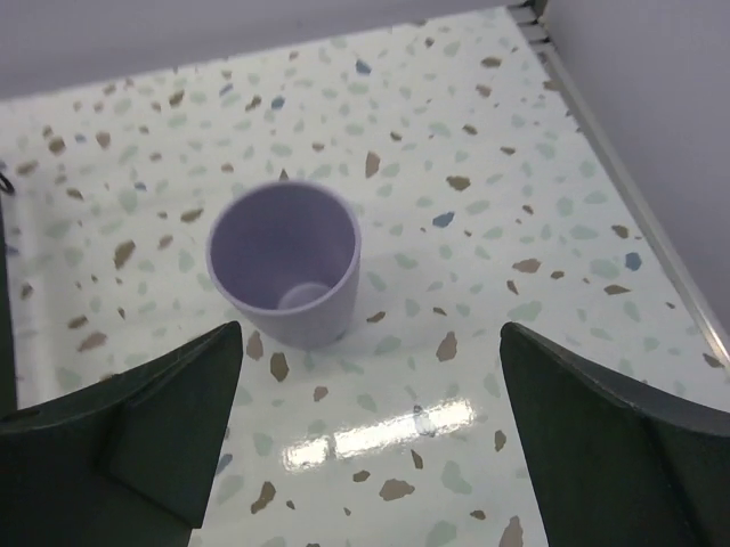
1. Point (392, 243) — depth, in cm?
34.6 centimetres or so.
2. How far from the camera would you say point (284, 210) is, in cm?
Approximately 25.8 centimetres.
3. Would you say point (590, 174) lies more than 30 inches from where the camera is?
no
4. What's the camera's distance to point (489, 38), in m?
Somewhere near 0.443 metres.
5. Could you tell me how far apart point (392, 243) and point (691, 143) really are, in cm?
Close to 24.5 centimetres.
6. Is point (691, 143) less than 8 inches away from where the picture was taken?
no
